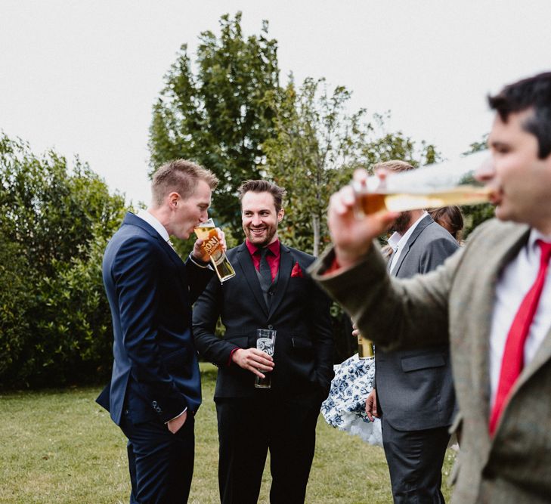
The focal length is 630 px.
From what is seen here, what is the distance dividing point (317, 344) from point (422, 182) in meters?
3.22

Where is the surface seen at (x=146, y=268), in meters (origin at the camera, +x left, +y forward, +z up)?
(0.70, 3.42, -0.09)

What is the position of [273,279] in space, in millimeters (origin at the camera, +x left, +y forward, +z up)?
(11, 4574, -202)

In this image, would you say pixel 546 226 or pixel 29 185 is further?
pixel 29 185

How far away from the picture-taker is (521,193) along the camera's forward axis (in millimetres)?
1512

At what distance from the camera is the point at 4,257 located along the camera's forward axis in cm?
1299

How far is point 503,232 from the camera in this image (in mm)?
1814

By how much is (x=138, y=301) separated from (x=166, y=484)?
39.4 inches

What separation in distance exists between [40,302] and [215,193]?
9.05 metres

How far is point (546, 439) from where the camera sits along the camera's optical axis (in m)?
1.51

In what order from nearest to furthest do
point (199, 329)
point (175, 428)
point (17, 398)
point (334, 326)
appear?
point (175, 428), point (199, 329), point (17, 398), point (334, 326)

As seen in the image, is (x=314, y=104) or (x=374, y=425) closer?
(x=374, y=425)

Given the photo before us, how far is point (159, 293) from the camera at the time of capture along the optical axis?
3.51 meters

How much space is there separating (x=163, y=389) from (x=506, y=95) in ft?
8.02

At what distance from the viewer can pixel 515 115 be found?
1535mm

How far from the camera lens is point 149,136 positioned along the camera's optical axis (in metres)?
24.6

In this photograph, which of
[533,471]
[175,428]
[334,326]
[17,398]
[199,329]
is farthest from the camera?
[334,326]

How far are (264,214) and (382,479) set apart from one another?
354 cm

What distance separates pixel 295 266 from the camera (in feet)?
15.2

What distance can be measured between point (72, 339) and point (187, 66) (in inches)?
504

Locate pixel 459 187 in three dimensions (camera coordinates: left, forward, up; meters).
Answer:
(-0.44, 1.51, 0.15)

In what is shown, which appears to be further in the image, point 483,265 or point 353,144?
point 353,144

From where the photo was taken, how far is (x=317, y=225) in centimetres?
1327
